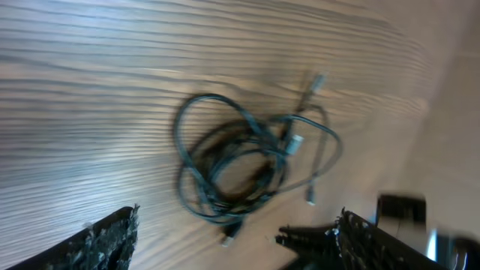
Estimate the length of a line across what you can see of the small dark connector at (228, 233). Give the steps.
Real span: about 3.5 cm
Edge pixels: (222, 243), (236, 222)
Span in the image = sqrt((236 - 222)^2 + (243 - 222)^2) = 25 px
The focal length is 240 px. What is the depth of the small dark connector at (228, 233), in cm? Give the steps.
Depth = focal length * real span / span in the image = 240 * 3.5 / 25 = 33.6 cm
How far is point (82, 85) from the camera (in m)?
0.16
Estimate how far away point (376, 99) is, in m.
0.49
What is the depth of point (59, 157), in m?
0.16
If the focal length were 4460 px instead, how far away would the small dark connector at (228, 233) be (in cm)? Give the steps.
Depth = focal length * real span / span in the image = 4460 * 3.5 / 25 = 624.4 cm
